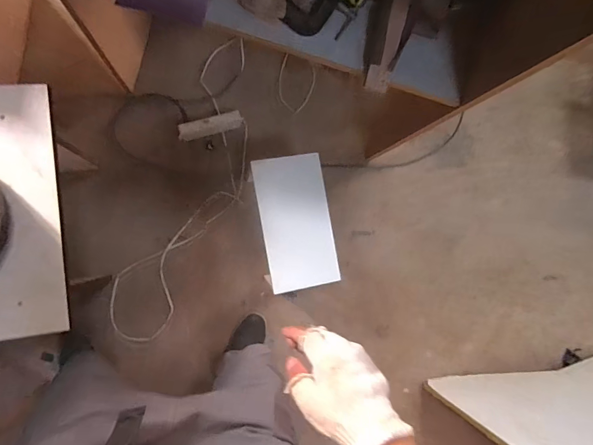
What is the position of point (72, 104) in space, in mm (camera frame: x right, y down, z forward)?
(-645, -342, 1013)

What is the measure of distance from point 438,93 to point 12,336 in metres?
0.945

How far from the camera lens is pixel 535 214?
1.286 metres

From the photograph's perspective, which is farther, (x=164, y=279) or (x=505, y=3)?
(x=164, y=279)

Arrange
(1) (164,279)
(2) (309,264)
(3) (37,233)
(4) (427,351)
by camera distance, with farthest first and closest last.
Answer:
(4) (427,351), (1) (164,279), (2) (309,264), (3) (37,233)

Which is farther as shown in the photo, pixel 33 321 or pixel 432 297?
pixel 432 297

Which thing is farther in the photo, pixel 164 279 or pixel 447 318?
pixel 447 318

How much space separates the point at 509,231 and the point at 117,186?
4.402ft

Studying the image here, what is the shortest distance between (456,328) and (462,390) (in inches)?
7.84

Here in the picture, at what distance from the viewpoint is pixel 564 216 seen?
1.285 meters

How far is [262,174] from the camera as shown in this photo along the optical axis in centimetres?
89.5

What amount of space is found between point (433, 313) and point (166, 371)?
2.892 feet

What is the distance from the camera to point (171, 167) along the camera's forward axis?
1109 millimetres

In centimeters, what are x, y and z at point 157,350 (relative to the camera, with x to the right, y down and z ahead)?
(-41.3, 37.9, 104.2)

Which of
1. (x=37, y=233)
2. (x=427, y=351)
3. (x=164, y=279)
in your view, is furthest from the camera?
(x=427, y=351)

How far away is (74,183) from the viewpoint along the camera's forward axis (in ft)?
3.401

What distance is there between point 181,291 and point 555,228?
132.4 cm

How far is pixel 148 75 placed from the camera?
3.734 ft

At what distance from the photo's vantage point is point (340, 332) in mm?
1204

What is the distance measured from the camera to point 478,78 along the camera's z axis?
2.377 ft

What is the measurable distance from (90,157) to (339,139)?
0.777 m

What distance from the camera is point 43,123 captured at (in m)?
0.643

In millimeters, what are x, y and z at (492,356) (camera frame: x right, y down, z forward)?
(687, 471, 1233)
